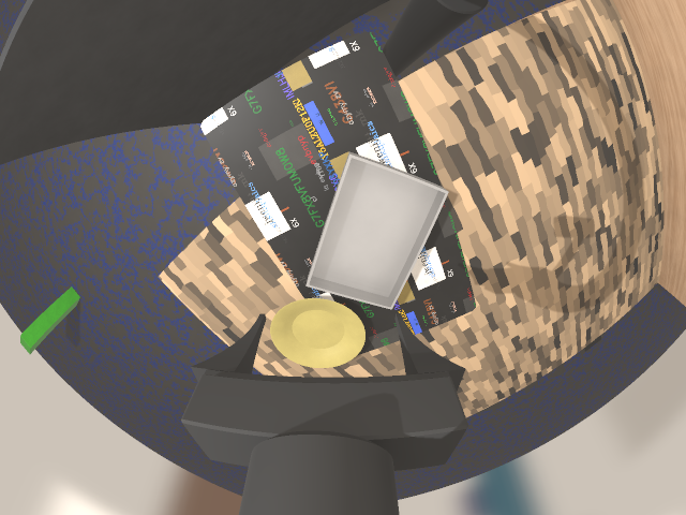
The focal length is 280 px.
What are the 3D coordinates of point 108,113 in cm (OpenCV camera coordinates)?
(-49.4, -30.4, 39.7)

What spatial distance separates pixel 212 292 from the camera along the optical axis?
45.7cm

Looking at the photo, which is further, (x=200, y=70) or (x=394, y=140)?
(x=200, y=70)

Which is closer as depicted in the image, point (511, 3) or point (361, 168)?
point (361, 168)

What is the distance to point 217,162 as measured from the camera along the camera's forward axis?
1154 millimetres

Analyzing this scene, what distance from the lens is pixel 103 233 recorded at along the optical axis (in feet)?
4.277

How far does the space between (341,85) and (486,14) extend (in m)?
1.189

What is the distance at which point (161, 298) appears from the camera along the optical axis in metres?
1.508

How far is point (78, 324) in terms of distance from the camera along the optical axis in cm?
168.7

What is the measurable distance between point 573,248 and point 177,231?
5.207 feet

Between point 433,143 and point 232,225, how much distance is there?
312 millimetres

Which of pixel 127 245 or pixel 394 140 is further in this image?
pixel 127 245

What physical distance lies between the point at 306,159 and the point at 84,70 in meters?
0.412

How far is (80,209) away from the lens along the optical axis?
1227 millimetres

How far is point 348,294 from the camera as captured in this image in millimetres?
423

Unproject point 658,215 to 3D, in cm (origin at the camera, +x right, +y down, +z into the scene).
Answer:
(76.3, -10.2, 36.8)

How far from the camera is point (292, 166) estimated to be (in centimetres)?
36.2

